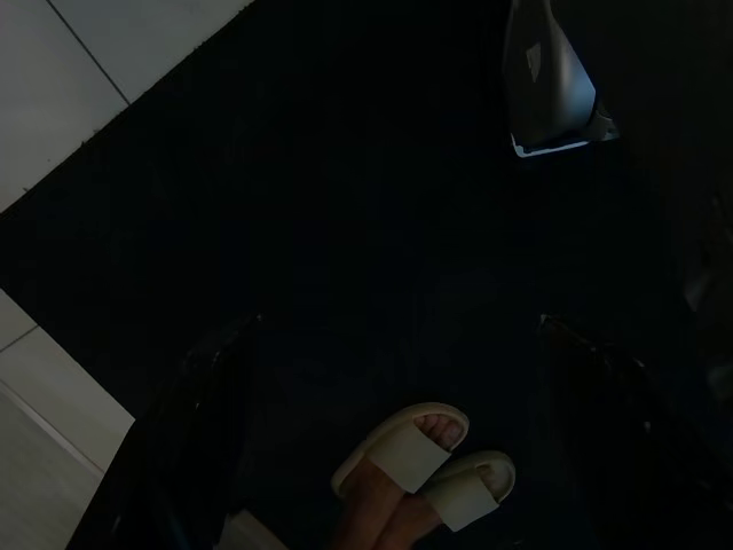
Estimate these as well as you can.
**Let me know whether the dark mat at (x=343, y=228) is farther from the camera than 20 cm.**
Yep

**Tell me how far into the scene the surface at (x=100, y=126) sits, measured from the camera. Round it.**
48 cm

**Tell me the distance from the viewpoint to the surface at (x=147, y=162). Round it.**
50 cm

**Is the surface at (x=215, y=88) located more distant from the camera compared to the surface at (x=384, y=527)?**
Nope

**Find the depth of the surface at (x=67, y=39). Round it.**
45 cm

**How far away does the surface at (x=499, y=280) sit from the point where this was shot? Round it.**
52 cm

